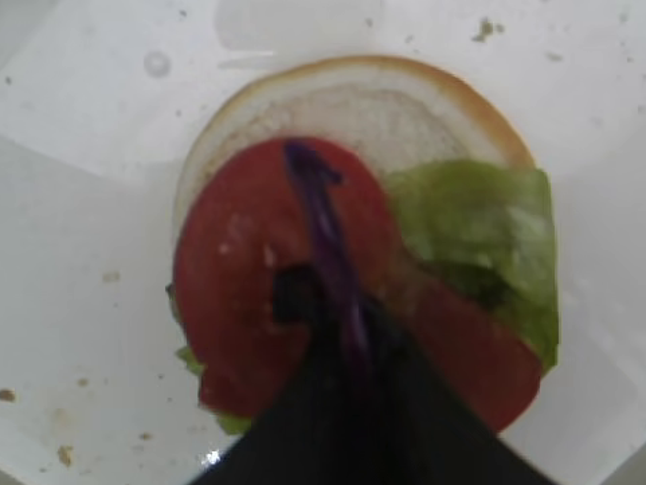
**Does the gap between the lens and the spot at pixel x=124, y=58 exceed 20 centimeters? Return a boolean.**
false

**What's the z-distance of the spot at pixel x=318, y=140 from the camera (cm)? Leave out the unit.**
14.2

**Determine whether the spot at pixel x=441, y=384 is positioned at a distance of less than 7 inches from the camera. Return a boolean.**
true

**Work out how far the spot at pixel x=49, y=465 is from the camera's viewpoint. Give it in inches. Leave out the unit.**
7.5

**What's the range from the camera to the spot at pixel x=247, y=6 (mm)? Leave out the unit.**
153

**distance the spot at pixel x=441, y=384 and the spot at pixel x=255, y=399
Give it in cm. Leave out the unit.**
6.0

